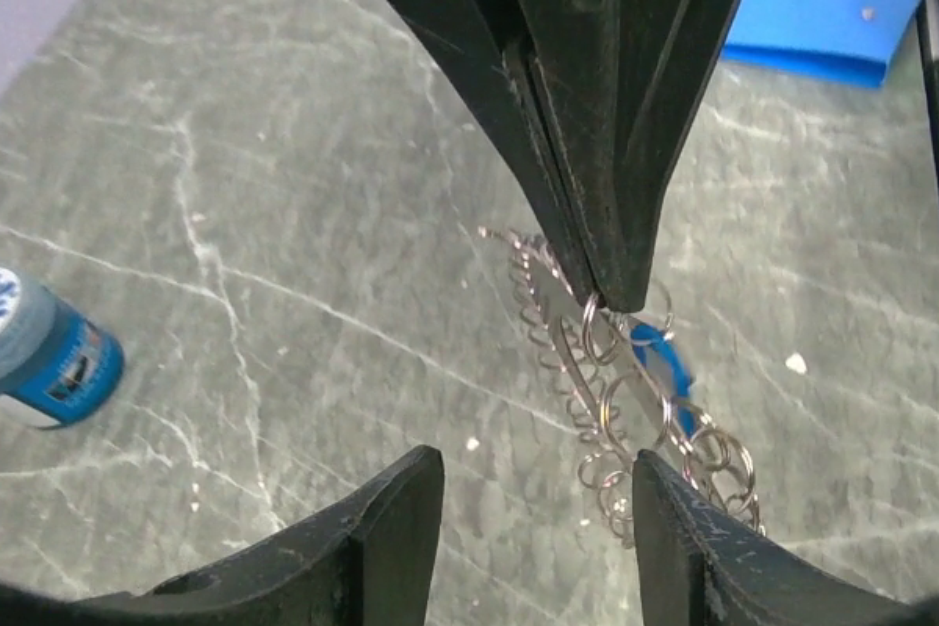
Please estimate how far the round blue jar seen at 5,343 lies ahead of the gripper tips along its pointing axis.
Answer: Roughly 13.5 cm
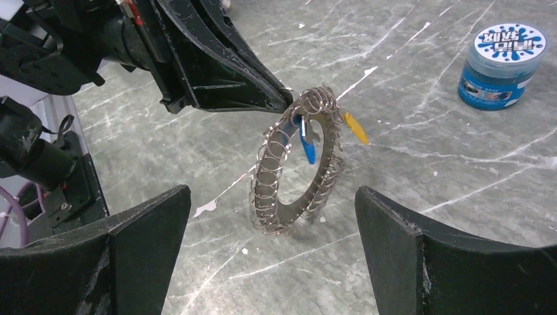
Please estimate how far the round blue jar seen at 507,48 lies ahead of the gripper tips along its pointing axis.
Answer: Roughly 18.0 cm
